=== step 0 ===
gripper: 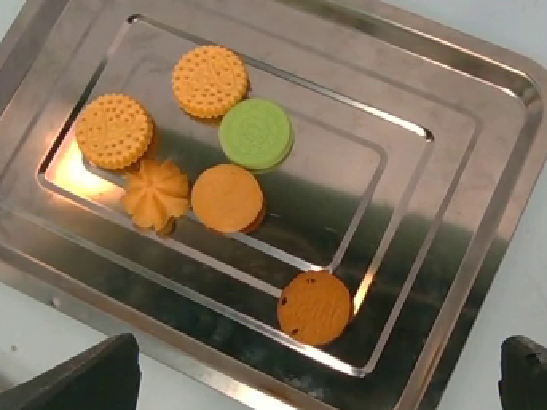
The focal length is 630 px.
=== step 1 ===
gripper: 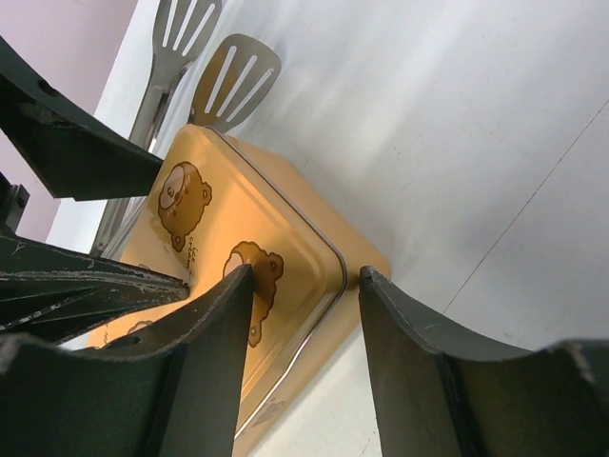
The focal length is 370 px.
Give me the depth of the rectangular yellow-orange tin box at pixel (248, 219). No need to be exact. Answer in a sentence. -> The depth of the rectangular yellow-orange tin box at pixel (248, 219) is 16 centimetres.
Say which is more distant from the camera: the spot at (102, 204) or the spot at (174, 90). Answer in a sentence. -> Depth comparison of the spot at (102, 204) and the spot at (174, 90): the farther is the spot at (102, 204).
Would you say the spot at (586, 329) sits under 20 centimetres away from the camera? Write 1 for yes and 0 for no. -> 1
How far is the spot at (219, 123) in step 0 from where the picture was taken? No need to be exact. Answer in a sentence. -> The spot at (219, 123) in step 0 lies at roughly 40 centimetres from the camera.
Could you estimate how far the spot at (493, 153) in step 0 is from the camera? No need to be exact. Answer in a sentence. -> The spot at (493, 153) in step 0 has a depth from the camera of 37 centimetres.
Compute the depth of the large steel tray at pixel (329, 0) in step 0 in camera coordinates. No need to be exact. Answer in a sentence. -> The image puts the large steel tray at pixel (329, 0) in step 0 at a depth of 42 centimetres.
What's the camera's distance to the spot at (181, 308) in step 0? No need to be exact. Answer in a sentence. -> The z-distance from the camera to the spot at (181, 308) in step 0 is 37 centimetres.
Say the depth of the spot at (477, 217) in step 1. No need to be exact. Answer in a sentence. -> Seen from the camera, the spot at (477, 217) in step 1 lies at a depth of 15 centimetres.
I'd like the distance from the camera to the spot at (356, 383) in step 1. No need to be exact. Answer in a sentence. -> Measured from the camera, the spot at (356, 383) in step 1 is 18 centimetres away.
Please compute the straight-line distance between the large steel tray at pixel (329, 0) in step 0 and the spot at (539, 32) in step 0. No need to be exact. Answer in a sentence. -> The distance from the large steel tray at pixel (329, 0) in step 0 to the spot at (539, 32) in step 0 is 14 centimetres.
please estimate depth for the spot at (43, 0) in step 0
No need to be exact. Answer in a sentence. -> The camera is separated from the spot at (43, 0) in step 0 by 44 centimetres.
